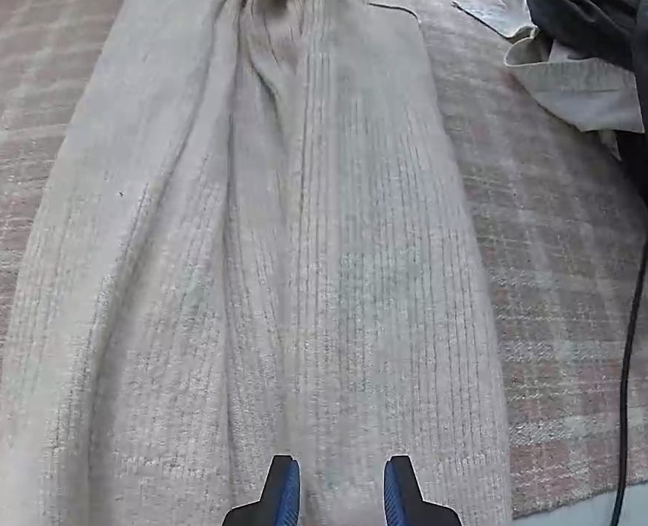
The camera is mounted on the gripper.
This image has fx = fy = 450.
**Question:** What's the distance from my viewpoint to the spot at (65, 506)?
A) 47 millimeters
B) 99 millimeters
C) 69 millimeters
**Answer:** B

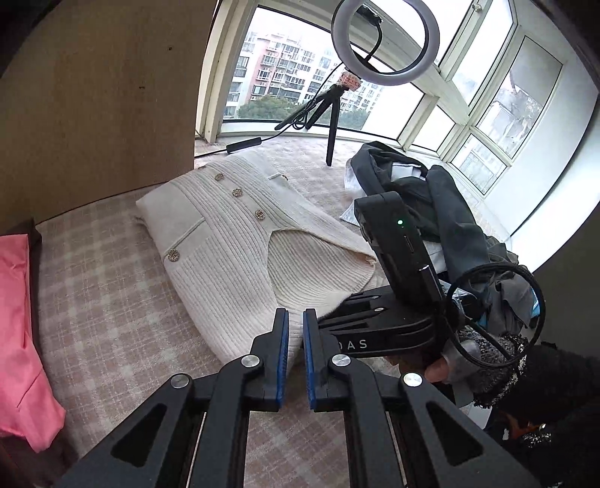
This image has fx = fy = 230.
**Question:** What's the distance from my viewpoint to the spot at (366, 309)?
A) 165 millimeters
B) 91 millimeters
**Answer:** A

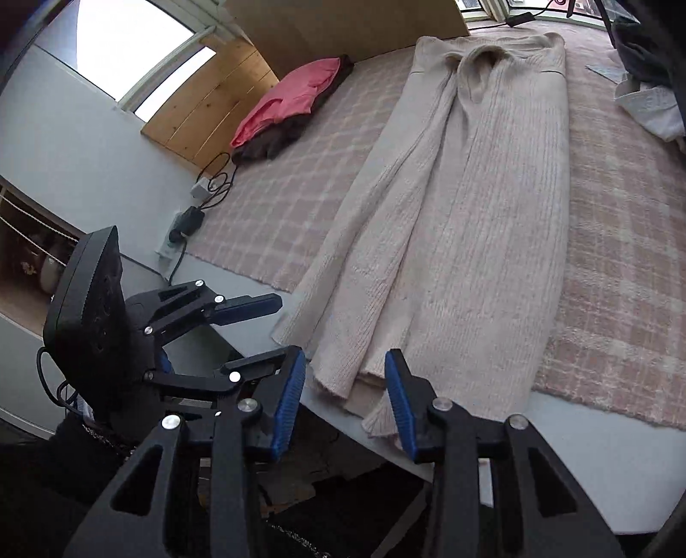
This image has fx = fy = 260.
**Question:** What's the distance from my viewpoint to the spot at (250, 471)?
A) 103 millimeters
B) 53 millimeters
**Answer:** B

